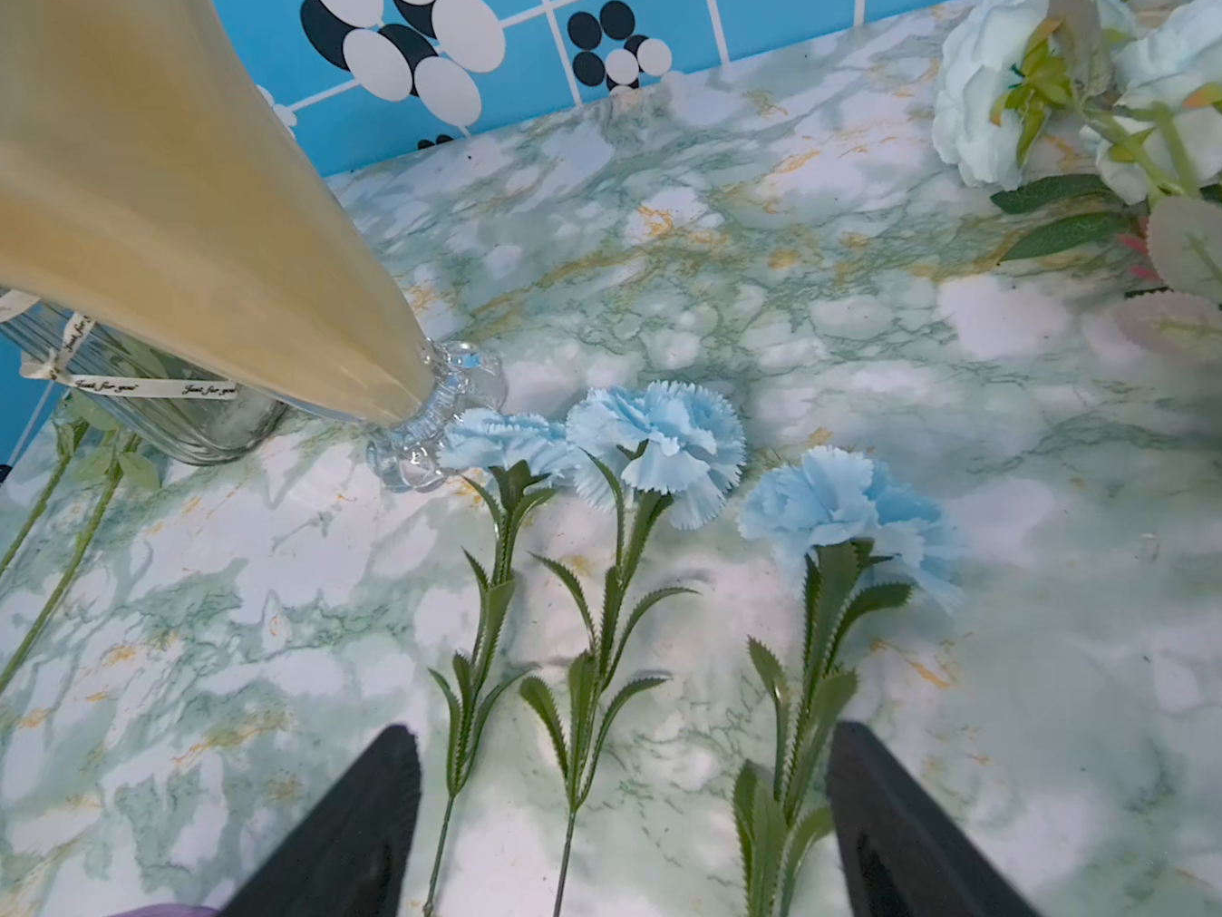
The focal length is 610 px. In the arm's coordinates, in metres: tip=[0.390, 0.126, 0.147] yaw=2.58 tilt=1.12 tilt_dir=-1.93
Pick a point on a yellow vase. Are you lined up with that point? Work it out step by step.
Yellow vase: at (74, 157)
Spot straight below the gripper: (755, 817)
Gap right in the image: about -0.139 m
Gap up in the image: about 0.137 m
Image right, in the arm's axes = (cos(yaw), sin(yaw)) = (cos(2.58), sin(2.58)) = (-0.846, 0.533)
Image up, in the arm's axes = (-sin(yaw), cos(yaw)) = (-0.533, -0.846)
Move = gap right * image right + gap up * image up = -0.139 * (-0.846, 0.533) + 0.137 * (-0.533, -0.846) = (0.045, -0.190) m
Target = tip + move = (0.390, 0.126) + (0.045, -0.190) = (0.435, -0.064) m
Length of the move = sqrt(0.045^2 + (-0.190)^2) = 0.195 m
Lined up (within 0.02 m)? 0.195 >= 0.02, so no
